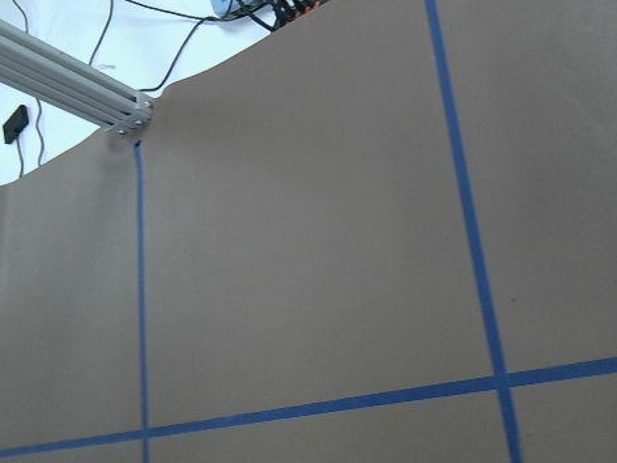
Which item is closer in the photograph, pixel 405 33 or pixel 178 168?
pixel 405 33

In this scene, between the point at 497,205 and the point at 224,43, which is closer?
the point at 497,205

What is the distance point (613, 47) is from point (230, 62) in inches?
16.01

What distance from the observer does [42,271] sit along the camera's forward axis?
83.2 centimetres

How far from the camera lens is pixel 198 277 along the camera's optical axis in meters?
0.65

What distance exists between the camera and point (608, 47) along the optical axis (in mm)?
447

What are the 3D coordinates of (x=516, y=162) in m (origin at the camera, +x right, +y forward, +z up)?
(0.162, 0.468, 0.053)

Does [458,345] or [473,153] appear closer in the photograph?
[458,345]

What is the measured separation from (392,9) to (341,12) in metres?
0.06

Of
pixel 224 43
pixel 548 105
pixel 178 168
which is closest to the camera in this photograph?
pixel 548 105

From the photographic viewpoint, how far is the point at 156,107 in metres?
0.76

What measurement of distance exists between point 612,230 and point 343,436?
0.26m

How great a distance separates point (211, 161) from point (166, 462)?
1.062 feet

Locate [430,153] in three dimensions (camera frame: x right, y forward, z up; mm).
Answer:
(104, 516, 66)

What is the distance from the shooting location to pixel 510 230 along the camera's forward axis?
0.46m

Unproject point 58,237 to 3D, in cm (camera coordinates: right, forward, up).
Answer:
(-34.1, 82.7, -0.8)

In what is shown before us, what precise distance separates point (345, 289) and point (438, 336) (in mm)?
98

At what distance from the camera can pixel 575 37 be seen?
1.523ft

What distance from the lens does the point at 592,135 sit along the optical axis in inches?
17.28

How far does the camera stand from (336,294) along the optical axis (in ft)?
1.76

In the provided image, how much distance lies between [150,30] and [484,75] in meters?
0.68

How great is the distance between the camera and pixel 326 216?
56.5cm

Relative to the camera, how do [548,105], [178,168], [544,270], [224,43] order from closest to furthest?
[544,270]
[548,105]
[178,168]
[224,43]
